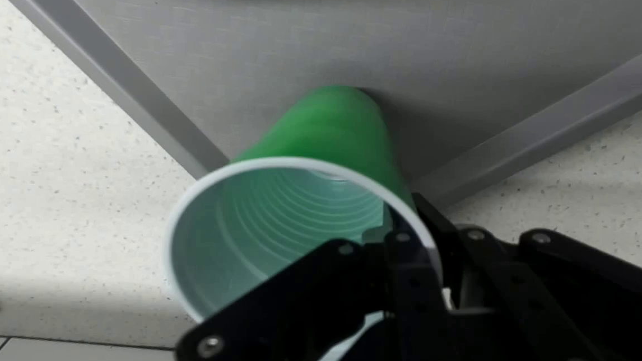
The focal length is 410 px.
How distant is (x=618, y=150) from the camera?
0.24m

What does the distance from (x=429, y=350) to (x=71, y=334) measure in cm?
43.8

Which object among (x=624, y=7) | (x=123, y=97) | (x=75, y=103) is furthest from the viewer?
(x=75, y=103)

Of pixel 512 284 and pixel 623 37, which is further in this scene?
pixel 623 37

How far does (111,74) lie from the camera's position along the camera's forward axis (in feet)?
0.78

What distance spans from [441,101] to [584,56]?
7.7 cm

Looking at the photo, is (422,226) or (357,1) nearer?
(422,226)

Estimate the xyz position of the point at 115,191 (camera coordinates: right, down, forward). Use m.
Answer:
(-0.151, 0.008, 0.306)

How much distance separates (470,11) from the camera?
209 mm

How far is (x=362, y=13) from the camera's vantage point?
0.22 meters

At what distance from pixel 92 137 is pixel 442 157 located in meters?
0.23

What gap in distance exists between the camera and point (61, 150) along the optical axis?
292 millimetres

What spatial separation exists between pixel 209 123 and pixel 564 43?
21.0 cm

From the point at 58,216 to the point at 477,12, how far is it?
0.33 m

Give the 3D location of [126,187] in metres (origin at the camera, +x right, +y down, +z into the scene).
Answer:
(-0.142, 0.005, 0.303)

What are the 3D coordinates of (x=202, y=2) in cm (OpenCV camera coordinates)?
(-6.4, -9.7, 22.3)

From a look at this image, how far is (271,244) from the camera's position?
0.634 feet

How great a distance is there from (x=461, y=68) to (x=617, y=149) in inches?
4.40

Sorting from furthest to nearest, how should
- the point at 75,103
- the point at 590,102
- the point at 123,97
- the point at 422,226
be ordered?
the point at 75,103
the point at 123,97
the point at 590,102
the point at 422,226

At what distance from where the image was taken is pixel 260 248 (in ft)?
0.62

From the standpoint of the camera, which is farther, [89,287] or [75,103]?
[89,287]

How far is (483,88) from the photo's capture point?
22.9cm

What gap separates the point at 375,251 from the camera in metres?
0.12
